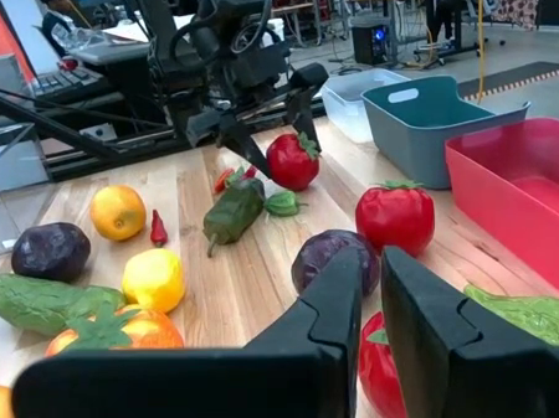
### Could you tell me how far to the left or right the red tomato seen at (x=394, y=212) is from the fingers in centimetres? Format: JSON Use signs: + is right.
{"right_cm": 3.8}

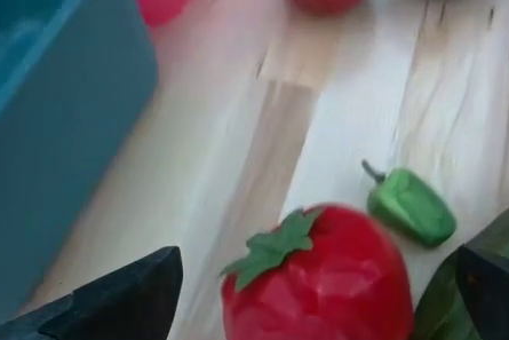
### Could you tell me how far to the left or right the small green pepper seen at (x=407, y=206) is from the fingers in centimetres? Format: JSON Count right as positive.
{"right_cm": 4.2}

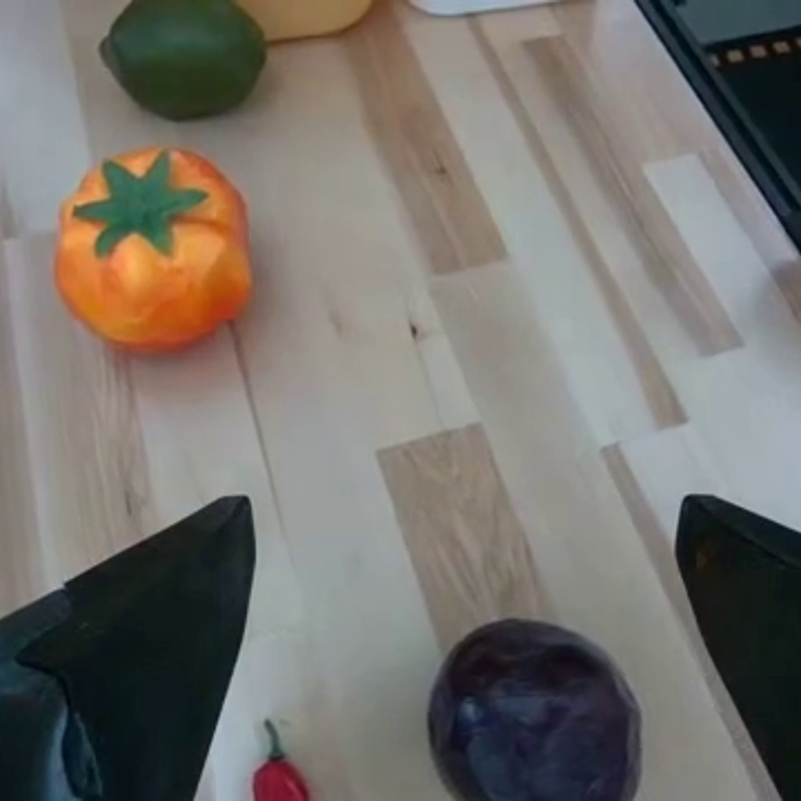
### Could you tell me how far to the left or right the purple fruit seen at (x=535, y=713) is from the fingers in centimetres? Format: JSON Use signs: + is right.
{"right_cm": 2.7}

